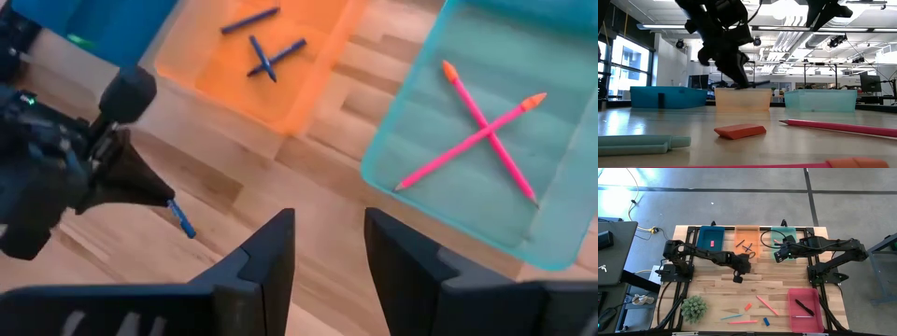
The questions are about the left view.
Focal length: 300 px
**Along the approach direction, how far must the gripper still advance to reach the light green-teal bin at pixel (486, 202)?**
0.194 metres

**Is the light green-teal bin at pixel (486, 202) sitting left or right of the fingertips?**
Right

